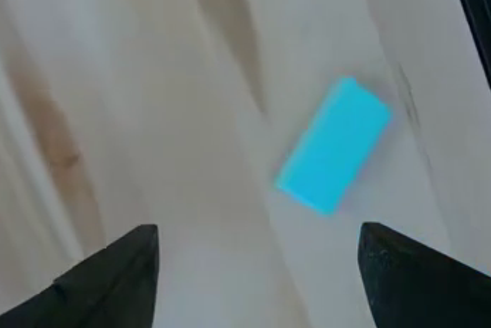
Q1. Sideways distance, fingertips to the teal bar block at column 334, row 144 (cm)?
A1. right: 4.2 cm

